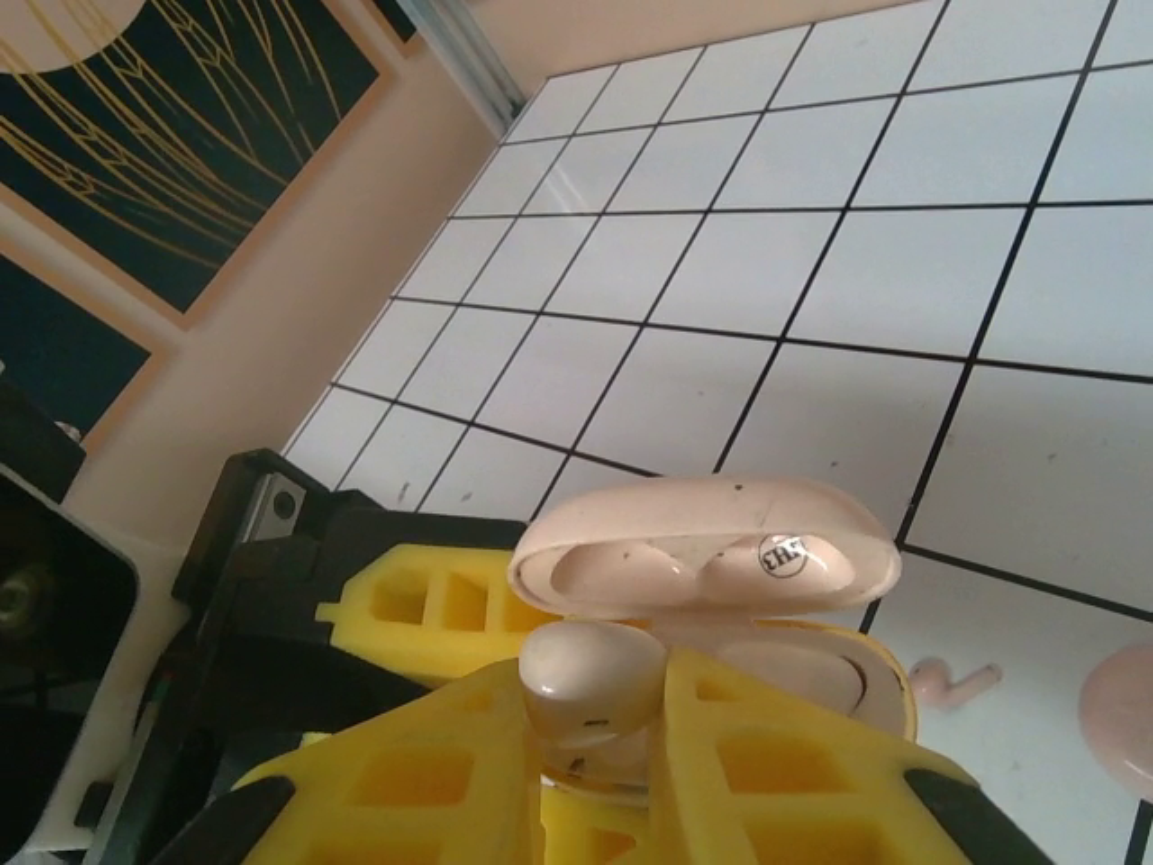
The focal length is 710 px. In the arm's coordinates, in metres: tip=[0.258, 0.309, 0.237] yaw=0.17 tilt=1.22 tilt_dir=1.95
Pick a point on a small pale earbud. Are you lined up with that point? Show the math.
Small pale earbud: at (590, 674)
Where the gripper would land, going straight down: (591, 702)
Error right in the picture: about 0.008 m
Error up in the picture: about -0.002 m
Picture right, in the arm's axes = (cos(yaw), sin(yaw)) = (cos(0.17), sin(0.17)) = (0.986, 0.169)
Picture up, in the arm's axes = (-sin(yaw), cos(yaw)) = (-0.169, 0.986)
Move = error right * picture right + error up * picture up = 0.008 * (0.986, 0.169) + (-0.002) * (-0.169, 0.986) = (0.008, -0.001) m
Goal = tip + move = (0.258, 0.309) + (0.008, -0.001) = (0.266, 0.308) m
Distance to move = sqrt(0.008^2 + (-0.001)^2) = 0.008 m
Lined up (within 0.02 m)? 0.008 < 0.02, so yes
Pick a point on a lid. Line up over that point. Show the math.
Lid: at (746, 548)
Where the gripper would land, going straight down: (591, 702)
Error right in the picture: about 0.022 m
Error up in the picture: about 0.018 m
Picture right, in the arm's axes = (cos(yaw), sin(yaw)) = (cos(0.17), sin(0.17)) = (0.986, 0.169)
Picture up, in the arm's axes = (-sin(yaw), cos(yaw)) = (-0.169, 0.986)
Move = error right * picture right + error up * picture up = 0.022 * (0.986, 0.169) + 0.018 * (-0.169, 0.986) = (0.019, 0.021) m
Goal = tip + move = (0.258, 0.309) + (0.019, 0.021) = (0.277, 0.330) m
Distance to move = sqrt(0.019^2 + 0.021^2) = 0.028 m
Lined up already (within 0.02 m)? 0.028 >= 0.02, so no
